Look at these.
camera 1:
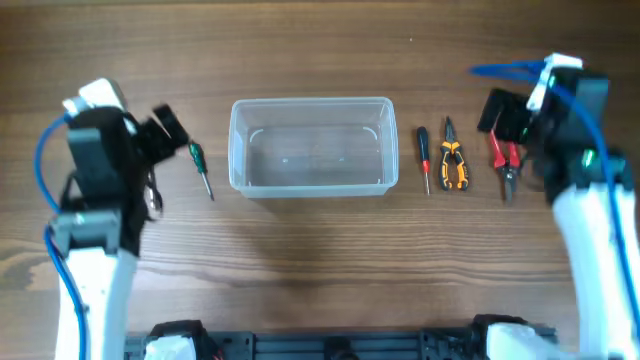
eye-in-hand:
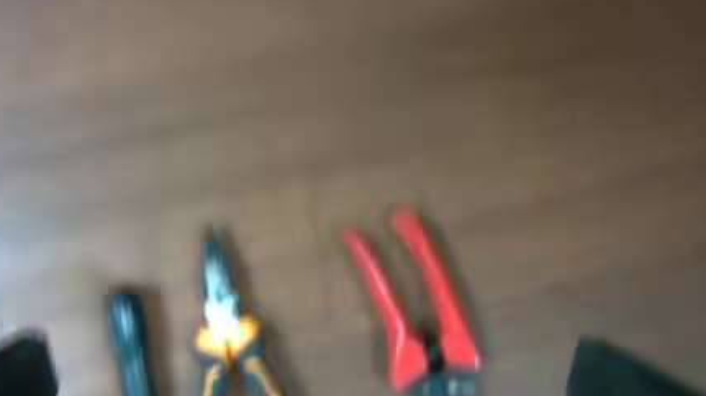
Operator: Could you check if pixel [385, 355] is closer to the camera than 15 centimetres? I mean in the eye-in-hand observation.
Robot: No
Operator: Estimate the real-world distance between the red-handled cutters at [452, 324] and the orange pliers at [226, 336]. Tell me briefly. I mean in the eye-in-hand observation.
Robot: The distance is about 13.0 centimetres.
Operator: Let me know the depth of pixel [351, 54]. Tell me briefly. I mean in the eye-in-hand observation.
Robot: 37.4 centimetres from the camera.
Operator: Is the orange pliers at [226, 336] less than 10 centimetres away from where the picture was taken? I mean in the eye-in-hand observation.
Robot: No
